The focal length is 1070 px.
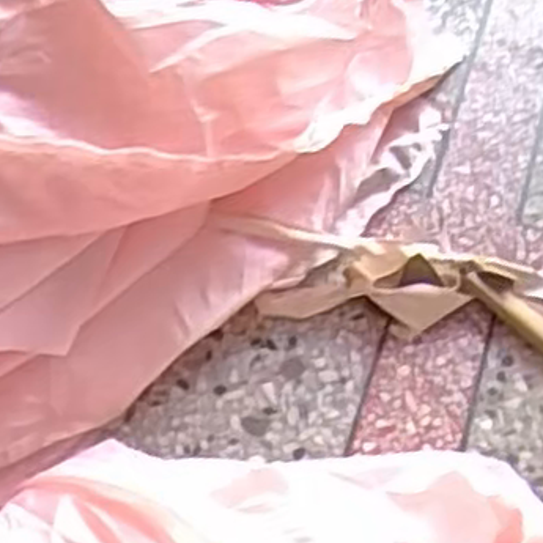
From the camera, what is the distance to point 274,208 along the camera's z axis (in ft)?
2.346

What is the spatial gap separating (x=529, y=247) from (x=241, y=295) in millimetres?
226

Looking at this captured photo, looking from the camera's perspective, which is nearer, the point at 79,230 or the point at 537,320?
the point at 79,230

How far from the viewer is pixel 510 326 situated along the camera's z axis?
0.733 metres

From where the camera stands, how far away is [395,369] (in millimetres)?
711

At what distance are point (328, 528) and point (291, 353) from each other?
156mm

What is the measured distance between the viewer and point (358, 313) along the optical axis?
2.387 ft

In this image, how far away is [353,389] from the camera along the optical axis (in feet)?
2.306

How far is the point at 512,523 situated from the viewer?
59.9 cm

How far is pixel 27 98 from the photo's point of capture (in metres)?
0.607

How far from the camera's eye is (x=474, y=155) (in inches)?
32.33

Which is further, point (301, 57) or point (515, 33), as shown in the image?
point (515, 33)

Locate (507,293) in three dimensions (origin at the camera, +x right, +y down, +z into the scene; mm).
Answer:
(163, 15, 741)

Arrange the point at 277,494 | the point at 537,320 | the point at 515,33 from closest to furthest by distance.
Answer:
the point at 277,494 → the point at 537,320 → the point at 515,33

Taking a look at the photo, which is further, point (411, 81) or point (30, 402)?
point (411, 81)

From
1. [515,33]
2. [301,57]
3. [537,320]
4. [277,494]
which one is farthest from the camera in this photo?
[515,33]

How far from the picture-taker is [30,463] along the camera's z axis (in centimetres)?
63.9

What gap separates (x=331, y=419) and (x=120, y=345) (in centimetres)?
14.4

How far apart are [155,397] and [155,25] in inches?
9.12

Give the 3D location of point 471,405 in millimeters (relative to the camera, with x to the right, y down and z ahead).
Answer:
(130, 87, 701)

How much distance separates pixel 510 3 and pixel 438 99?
0.467 feet

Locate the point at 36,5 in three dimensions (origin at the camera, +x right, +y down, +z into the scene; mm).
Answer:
(-135, -154, 607)

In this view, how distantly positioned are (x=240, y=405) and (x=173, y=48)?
0.230 meters
